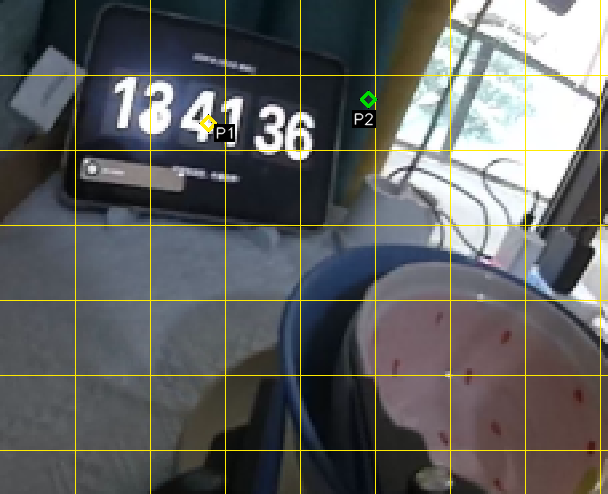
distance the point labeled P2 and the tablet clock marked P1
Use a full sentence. The direct distance between the point labeled P2 and the tablet clock marked P1 works out to 16.2 centimetres.
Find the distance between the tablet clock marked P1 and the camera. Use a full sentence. The z-distance from the camera to the tablet clock marked P1 is 38.1 centimetres.
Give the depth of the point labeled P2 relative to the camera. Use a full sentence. The distance from the camera to the point labeled P2 is 44.0 centimetres.
